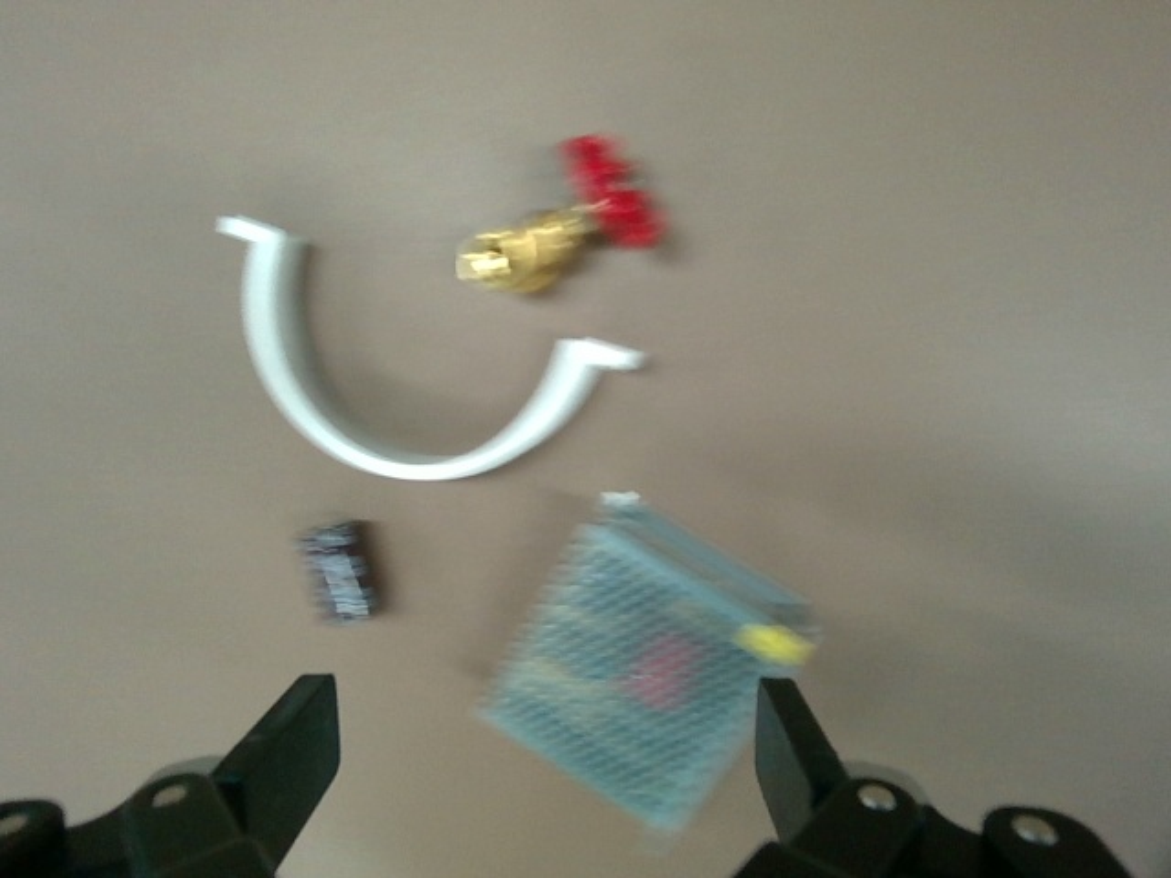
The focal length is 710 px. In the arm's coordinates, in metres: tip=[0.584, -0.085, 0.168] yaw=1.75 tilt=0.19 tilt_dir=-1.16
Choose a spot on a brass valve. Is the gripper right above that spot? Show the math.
Brass valve: at (549, 229)
Going straight down, the gripper lands at: (626, 553)
Offset right in the image ≈ -0.031 m
Offset up in the image ≈ 0.134 m
Image right, in the arm's axes = (cos(yaw), sin(yaw)) = (cos(1.75), sin(1.75)) = (-0.178, 0.984)
Image up, in the arm's axes = (-sin(yaw), cos(yaw)) = (-0.984, -0.178)
Move = offset right * image right + offset up * image up = -0.031 * (-0.178, 0.984) + 0.134 * (-0.984, -0.178) = (-0.126, -0.054) m
Target = tip + move = (0.584, -0.085) + (-0.126, -0.054) = (0.458, -0.139) m
Length of the move = sqrt((-0.126)^2 + (-0.054)^2) = 0.137 m
Lined up (within 0.02 m)? 0.137 >= 0.02, so no
